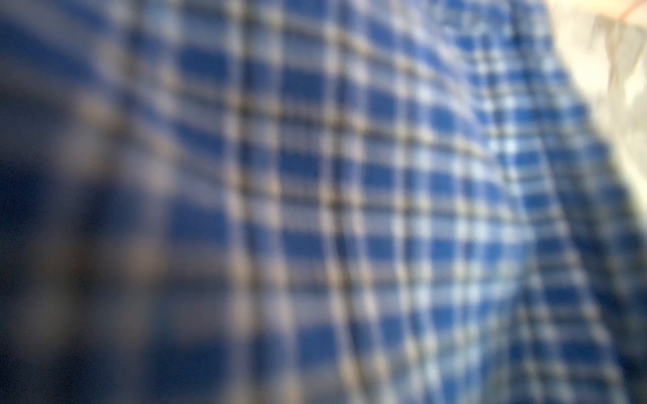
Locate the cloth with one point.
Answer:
(385,175)

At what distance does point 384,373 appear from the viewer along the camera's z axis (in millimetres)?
83

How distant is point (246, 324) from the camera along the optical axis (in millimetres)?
65
